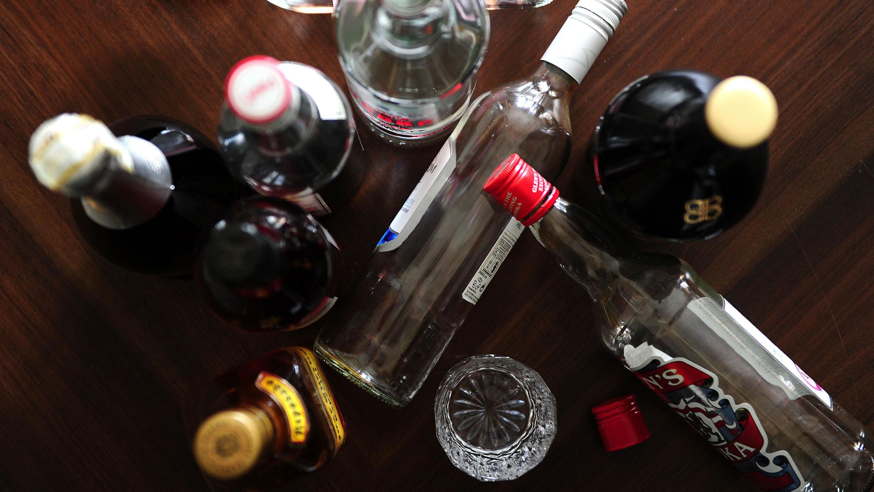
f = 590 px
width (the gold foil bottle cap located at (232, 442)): 3.7 centimeters
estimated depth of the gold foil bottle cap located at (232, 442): 26.3 centimeters
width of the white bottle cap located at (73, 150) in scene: 3.7 centimeters
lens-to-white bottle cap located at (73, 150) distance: 23.7 centimeters
